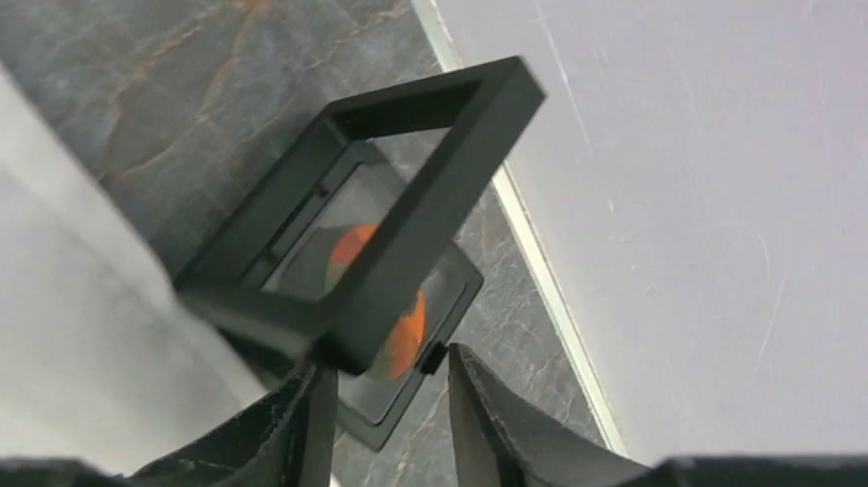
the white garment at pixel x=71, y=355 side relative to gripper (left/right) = Left.
